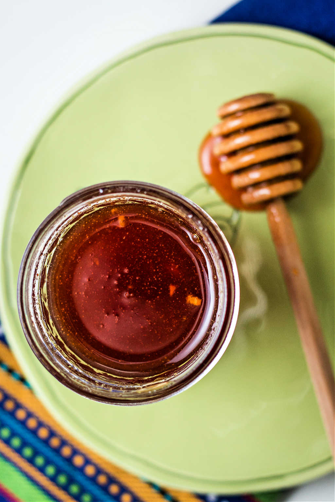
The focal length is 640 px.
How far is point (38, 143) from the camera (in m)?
0.244
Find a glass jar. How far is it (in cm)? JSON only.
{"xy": [90, 366], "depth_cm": 22.5}
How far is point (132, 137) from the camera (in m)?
0.245
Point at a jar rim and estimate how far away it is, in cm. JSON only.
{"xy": [36, 257], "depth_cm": 21.6}
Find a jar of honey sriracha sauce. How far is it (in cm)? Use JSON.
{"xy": [127, 292], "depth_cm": 22.2}
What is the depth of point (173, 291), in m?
0.222
